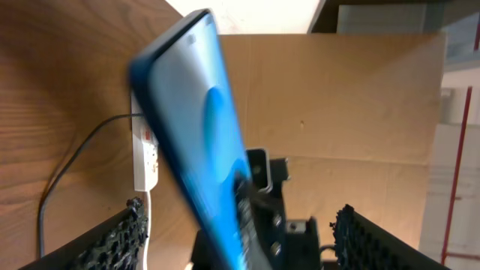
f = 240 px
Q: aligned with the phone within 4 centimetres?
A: no
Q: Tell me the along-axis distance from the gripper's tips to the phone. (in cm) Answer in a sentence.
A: For the fingertips to be even with the phone, the arm must advance 0.8 centimetres.
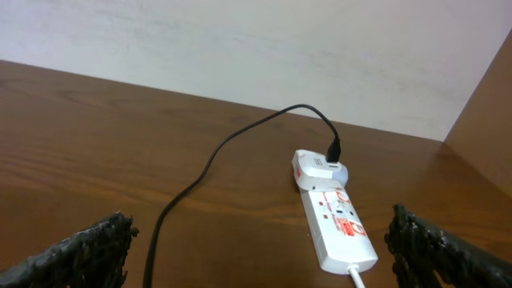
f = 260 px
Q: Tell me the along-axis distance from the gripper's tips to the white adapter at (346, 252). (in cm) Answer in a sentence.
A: For the fingertips to be even with the white adapter at (346, 252), the arm must advance 13.0 centimetres.
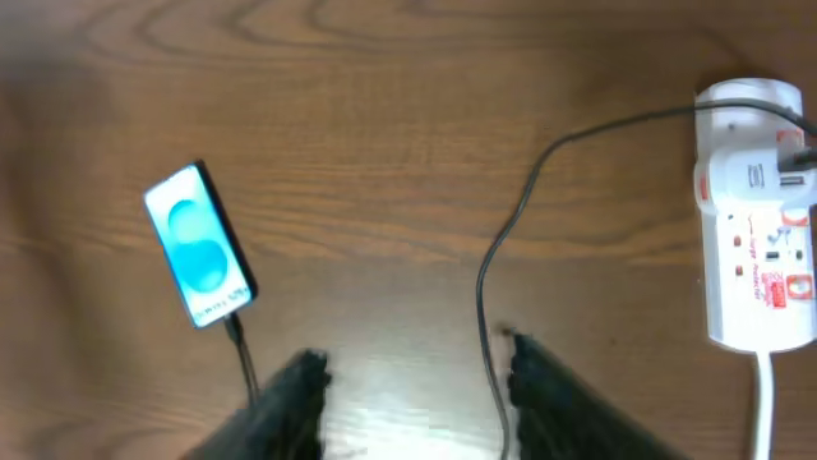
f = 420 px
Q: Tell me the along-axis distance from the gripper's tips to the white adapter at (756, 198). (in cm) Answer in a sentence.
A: For the fingertips to be even with the white adapter at (756, 198), the arm must advance 19.0 centimetres.
